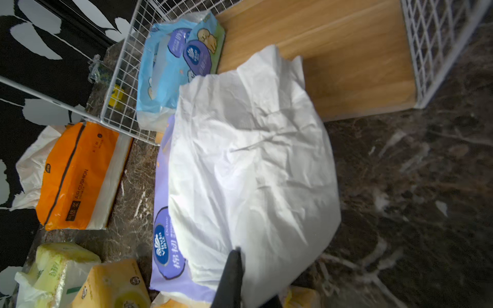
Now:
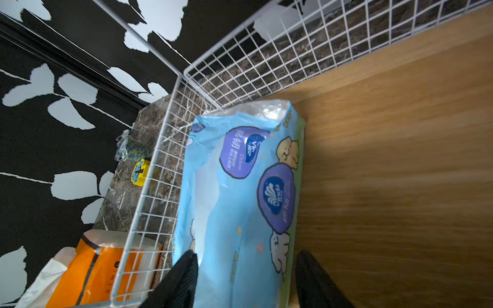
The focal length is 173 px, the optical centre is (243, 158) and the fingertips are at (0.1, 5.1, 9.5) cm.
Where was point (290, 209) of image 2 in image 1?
[206, 70]
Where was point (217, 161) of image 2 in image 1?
[166, 46]
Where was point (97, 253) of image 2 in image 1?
[83, 125]
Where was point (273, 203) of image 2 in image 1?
[192, 58]
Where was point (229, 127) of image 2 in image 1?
[175, 28]
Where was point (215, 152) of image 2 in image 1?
[165, 41]
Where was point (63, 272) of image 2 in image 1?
[58, 137]
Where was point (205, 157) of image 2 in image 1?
[159, 44]
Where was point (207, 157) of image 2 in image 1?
[160, 44]
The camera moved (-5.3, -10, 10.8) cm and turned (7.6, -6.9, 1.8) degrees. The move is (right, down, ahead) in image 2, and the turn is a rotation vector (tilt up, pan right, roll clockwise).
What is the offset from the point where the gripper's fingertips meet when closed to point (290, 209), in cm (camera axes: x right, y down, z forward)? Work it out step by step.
Same point in image 1: (206, 70)
Lens distortion: small, but non-square pixels can throw off triangulation
Depth by eye: about 11.2 cm
Right of the camera: about 3.0 cm
Down from the camera: about 3.1 cm
From the fingertips = (right, down, depth) - fingertips = (3.0, 3.1, 11.2) - (0.1, 5.1, 9.5) = (2.9, -2.0, 1.7) cm
Between the fingers? no
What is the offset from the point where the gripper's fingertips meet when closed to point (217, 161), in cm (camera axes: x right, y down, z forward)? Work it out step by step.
Same point in image 1: (166, 46)
Lens distortion: small, but non-square pixels can throw off triangulation
Depth by eye: about 13.6 cm
Right of the camera = (x - centre x) * depth / focal length = (217 - 243) * 13.6 / 173 = -2.0 cm
Down from the camera = (y - centre y) * depth / focal length = (161 - 158) * 13.6 / 173 = 0.2 cm
From the fingertips = (right, down, depth) - fingertips = (-2.0, 0.2, 13.6) - (0.1, 5.1, 9.5) = (-2.1, -4.9, 4.1) cm
Between the fingers? no
